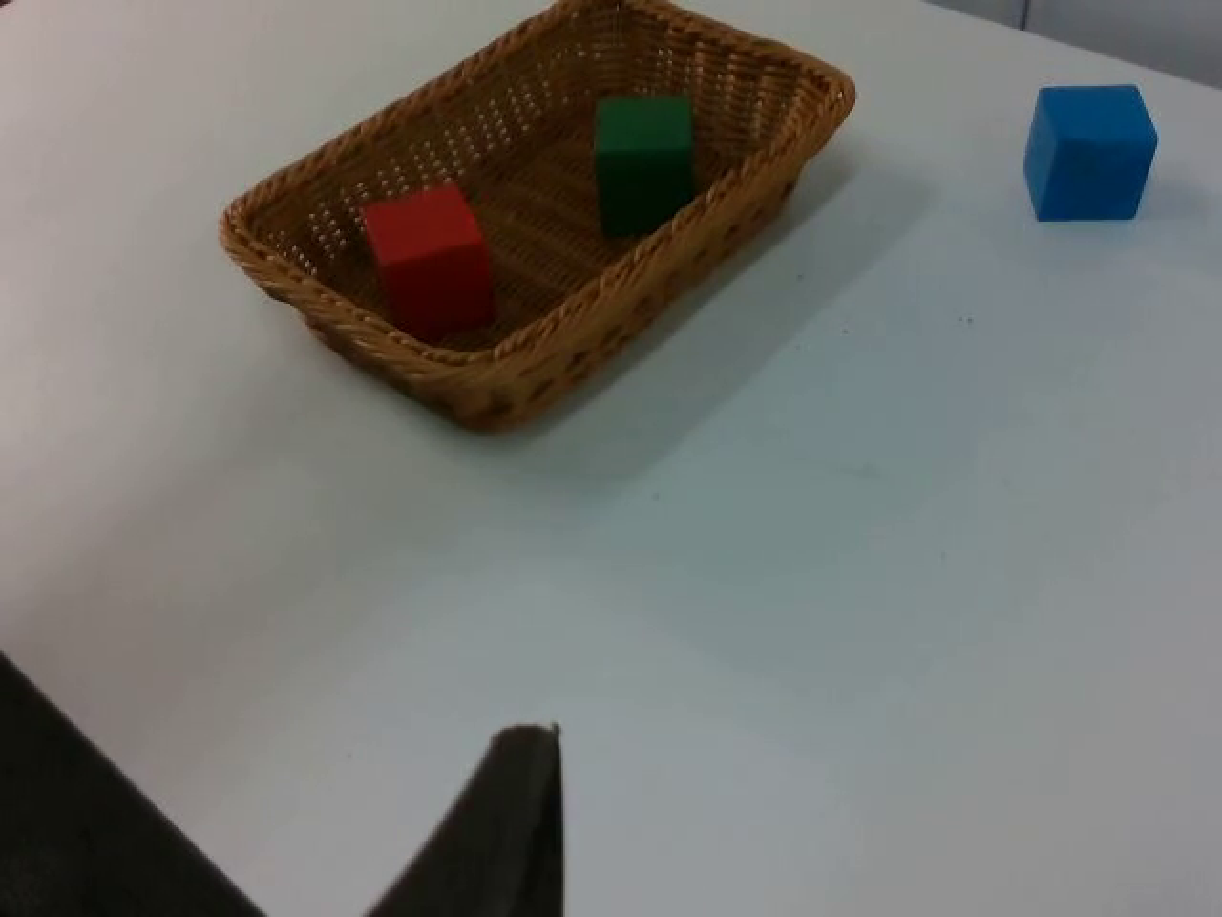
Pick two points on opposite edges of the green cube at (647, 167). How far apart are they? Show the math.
True span ≈ 4.7 cm
Edges: (596, 167), (692, 167)
Span in the image = 692 - 596 = 96 px
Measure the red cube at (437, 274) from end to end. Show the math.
True span ≈ 6.7 cm
Edges: (413, 195), (454, 330)
Span in the image = sqrt((454 - 413)^2 + (330 - 195)^2) = 141 px
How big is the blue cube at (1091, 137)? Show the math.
True span ≈ 6.6 cm
Edges: (1091, 86), (1091, 218)
Span in the image = 218 - 86 = 132 px
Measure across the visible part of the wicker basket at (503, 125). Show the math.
True span ≈ 27.9 cm
Edges: (333, 347), (747, 36)
Span in the image = sqrt((747 - 333)^2 + (347 - 36)^2) = 518 px
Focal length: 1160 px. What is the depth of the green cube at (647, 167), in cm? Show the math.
Distance from the camera = focal length * true span / span in the image = 1160 * 4.7 / 96 = 56.8 cm
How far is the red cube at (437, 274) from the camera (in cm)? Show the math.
Distance from the camera = focal length * true span / span in the image = 1160 * 6.7 / 141 = 55.1 cm
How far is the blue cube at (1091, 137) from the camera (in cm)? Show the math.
Distance from the camera = focal length * true span / span in the image = 1160 * 6.6 / 132 = 58.0 cm
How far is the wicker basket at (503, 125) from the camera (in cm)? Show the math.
Distance from the camera = focal length * true span / span in the image = 1160 * 27.9 / 518 = 62.5 cm
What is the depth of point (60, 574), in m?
0.51
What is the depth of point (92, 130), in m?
0.74
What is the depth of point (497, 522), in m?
0.51
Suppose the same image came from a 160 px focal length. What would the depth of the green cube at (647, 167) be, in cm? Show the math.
Distance from the camera = focal length * true span / span in the image = 160 * 4.7 / 96 = 7.8 cm
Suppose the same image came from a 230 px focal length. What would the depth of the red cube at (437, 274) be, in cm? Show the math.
Distance from the camera = focal length * true span / span in the image = 230 * 6.7 / 141 = 10.9 cm
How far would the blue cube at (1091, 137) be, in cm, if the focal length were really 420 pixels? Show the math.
Distance from the camera = focal length * true span / span in the image = 420 * 6.6 / 132 = 21.0 cm
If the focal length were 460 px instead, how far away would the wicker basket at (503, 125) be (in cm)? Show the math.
Distance from the camera = focal length * true span / span in the image = 460 * 27.9 / 518 = 24.8 cm
